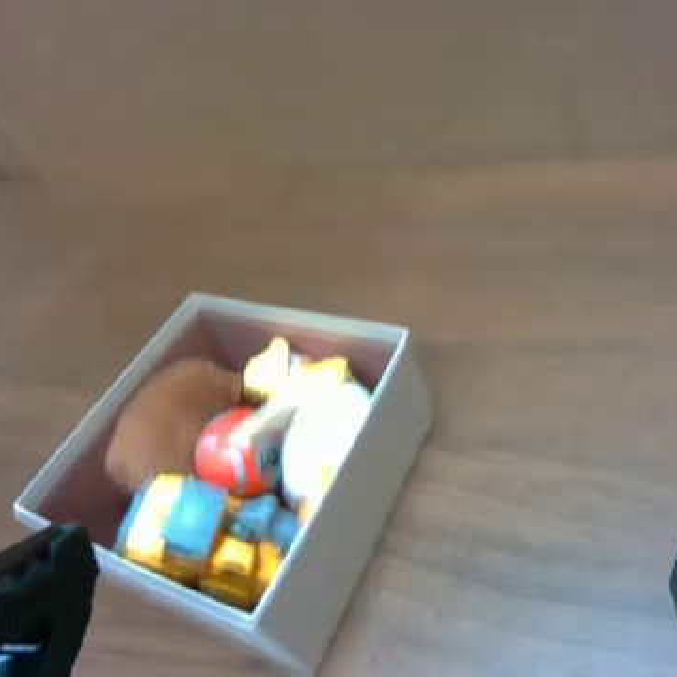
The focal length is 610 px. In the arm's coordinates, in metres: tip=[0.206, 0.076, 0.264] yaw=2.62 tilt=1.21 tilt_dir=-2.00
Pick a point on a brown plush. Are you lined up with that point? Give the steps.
Brown plush: pixel (196, 388)
Where the gripper would land if lowered straight down: below the picture
Offset right in the picture ≈ -0.179 m
Offset up in the picture ≈ 0.228 m
Picture right, in the arm's axes = (cos(yaw), sin(yaw)) = (cos(2.62), sin(2.62)) = (-0.867, 0.498)
Picture up, in the arm's axes = (-sin(yaw), cos(yaw)) = (-0.498, -0.867)
Move = offset right * picture right + offset up * picture up = -0.179 * (-0.867, 0.498) + 0.228 * (-0.498, -0.867) = (0.042, -0.287) m
Goal = tip + move = (0.206, 0.076) + (0.042, -0.287) = (0.248, -0.211) m
Length of the move = sqrt(0.042^2 + (-0.287)^2) = 0.290 m
Lined up (within 0.02 m)? 0.290 >= 0.02, so no
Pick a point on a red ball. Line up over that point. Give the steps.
Red ball: pixel (237, 467)
Where the gripper would land if lowered straight down: below the picture
Offset right in the picture ≈ -0.142 m
Offset up in the picture ≈ 0.166 m
Picture right, in the arm's axes = (cos(yaw), sin(yaw)) = (cos(2.62), sin(2.62)) = (-0.867, 0.498)
Picture up, in the arm's axes = (-sin(yaw), cos(yaw)) = (-0.498, -0.867)
Move = offset right * picture right + offset up * picture up = -0.142 * (-0.867, 0.498) + 0.166 * (-0.498, -0.867) = (0.040, -0.215) m
Goal = tip + move = (0.206, 0.076) + (0.040, -0.215) = (0.246, -0.139) m
Length of the move = sqrt(0.040^2 + (-0.215)^2) = 0.219 m
Already lined up (within 0.02 m)? 0.219 >= 0.02, so no
